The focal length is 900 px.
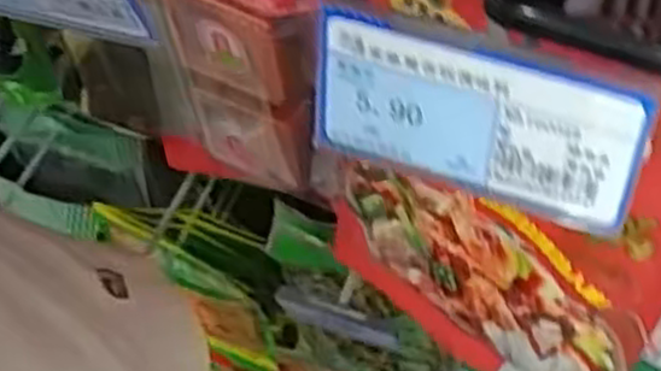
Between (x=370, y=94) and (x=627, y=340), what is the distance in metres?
0.192

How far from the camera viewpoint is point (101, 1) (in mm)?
250

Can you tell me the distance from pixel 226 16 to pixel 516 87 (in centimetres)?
22.2

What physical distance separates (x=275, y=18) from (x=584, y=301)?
0.561 feet

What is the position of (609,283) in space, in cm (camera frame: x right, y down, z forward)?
(10.5, 3.8, 33.3)

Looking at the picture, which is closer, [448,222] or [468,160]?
[468,160]

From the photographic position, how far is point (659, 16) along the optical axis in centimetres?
19.8

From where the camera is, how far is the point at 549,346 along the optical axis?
385 millimetres

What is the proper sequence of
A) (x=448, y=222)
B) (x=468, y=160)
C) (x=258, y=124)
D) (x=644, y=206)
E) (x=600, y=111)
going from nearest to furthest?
(x=600, y=111), (x=468, y=160), (x=644, y=206), (x=448, y=222), (x=258, y=124)

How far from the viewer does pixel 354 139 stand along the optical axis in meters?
0.231

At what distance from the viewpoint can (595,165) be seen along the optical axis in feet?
0.663

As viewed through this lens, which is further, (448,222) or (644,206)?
(448,222)

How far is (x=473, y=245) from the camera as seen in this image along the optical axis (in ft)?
1.234

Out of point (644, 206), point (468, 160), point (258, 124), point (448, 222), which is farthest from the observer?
point (258, 124)

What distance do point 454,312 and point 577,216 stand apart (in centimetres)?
20.9

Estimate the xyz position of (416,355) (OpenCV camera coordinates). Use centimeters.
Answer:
(7.1, 13.9, 75.1)

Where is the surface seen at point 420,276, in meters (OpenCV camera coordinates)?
(0.042, 0.042, 0.426)

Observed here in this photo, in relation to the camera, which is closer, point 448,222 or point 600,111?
point 600,111

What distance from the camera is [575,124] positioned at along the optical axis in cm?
19.8

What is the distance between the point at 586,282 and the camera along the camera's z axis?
34.1 centimetres

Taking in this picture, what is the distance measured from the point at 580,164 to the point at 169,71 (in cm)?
30.1

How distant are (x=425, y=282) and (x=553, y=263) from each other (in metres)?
0.091

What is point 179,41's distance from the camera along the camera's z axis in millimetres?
437
